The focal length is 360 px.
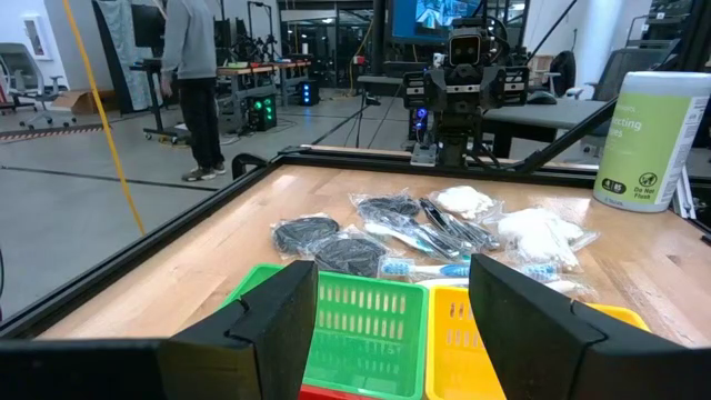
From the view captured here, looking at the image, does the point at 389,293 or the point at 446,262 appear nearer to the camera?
the point at 389,293

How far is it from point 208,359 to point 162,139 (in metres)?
5.128

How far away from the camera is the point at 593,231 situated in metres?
0.517

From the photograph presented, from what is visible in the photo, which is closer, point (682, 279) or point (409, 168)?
point (682, 279)

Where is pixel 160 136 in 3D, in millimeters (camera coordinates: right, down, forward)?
(-2565, -874, 4635)

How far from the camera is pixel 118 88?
5.285 metres

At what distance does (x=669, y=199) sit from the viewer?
57.7 centimetres

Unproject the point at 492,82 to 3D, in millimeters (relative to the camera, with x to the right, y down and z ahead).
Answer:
(194, -174, 517)

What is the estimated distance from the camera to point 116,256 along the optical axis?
0.407 m

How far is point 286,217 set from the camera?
54.7 cm

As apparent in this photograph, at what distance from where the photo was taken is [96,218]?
2489mm

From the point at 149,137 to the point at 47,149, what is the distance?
1.039 m

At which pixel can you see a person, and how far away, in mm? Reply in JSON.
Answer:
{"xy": [196, 77], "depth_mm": 2774}

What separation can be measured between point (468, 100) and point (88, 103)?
644.7 centimetres

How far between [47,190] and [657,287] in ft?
12.707

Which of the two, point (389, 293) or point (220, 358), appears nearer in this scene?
point (220, 358)

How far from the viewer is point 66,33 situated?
503.1cm

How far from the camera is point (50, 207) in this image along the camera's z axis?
8.699 ft
